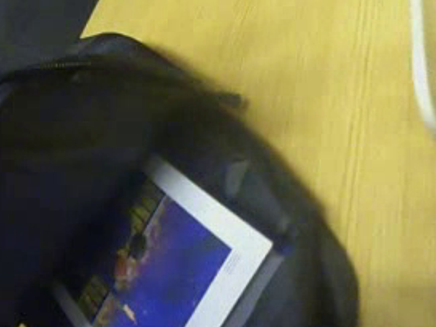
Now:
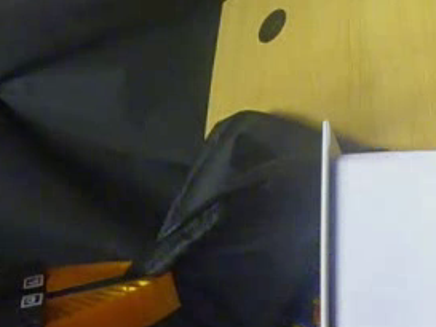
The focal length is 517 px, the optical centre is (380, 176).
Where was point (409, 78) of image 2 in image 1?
[294, 35]
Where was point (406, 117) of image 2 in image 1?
[277, 72]
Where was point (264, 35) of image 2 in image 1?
out of view
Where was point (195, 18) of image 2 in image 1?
out of view
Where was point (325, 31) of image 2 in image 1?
out of view
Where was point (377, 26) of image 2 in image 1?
out of view
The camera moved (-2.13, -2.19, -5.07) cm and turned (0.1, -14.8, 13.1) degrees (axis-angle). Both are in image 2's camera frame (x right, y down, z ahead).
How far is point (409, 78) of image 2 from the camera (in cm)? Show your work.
In image 1: (294, 35)
Lens distortion: too large to triangulate
Depth by eye ≈ 47.7 cm
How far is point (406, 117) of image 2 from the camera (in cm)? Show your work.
In image 1: (277, 72)
Lens distortion: too large to triangulate
Depth by eye ≈ 46.8 cm
